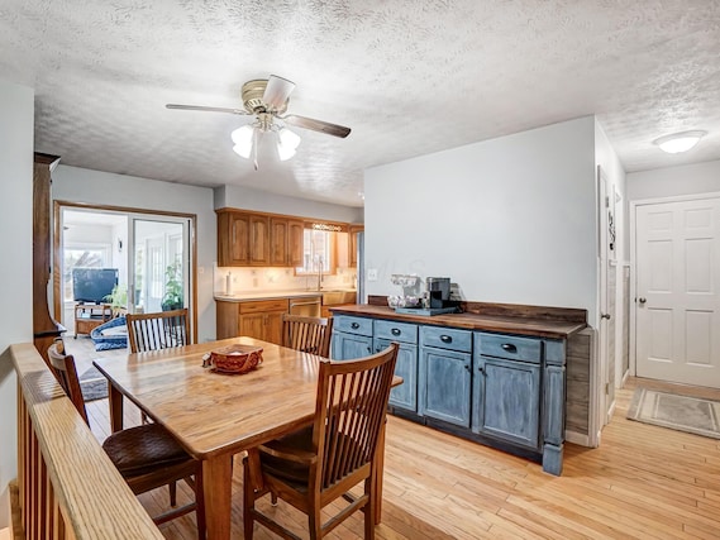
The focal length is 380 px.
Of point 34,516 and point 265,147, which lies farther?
point 265,147

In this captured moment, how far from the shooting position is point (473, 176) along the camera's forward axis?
3.40 metres

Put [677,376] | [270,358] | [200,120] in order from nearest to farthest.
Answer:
[270,358], [200,120], [677,376]

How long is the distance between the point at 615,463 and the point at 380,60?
9.67 ft

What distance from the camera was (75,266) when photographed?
314 inches

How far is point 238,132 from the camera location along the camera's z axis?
86.8 inches

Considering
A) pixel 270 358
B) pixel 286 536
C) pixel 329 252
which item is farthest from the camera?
pixel 329 252

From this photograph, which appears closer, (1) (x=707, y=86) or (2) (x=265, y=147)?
(1) (x=707, y=86)

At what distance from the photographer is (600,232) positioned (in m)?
2.91

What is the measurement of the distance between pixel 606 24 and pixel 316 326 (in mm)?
2215

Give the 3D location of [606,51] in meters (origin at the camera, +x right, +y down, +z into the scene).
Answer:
(1.23, -1.10, 1.98)

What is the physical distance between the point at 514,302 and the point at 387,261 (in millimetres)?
1341

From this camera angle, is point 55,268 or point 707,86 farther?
point 55,268

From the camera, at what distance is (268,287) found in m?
6.00

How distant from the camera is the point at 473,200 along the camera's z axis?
3.40 metres

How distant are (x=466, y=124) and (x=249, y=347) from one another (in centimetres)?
226

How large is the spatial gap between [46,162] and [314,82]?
1.90m

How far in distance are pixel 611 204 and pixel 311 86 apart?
110 inches

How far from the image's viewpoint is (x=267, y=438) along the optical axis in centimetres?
129

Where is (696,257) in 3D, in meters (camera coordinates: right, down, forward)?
(3.54, -0.13, 4.20)

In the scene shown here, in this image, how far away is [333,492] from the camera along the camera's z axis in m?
1.50

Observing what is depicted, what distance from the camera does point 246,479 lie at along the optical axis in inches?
67.1

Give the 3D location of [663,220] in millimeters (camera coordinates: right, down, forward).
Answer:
(3345, -546, 4380)
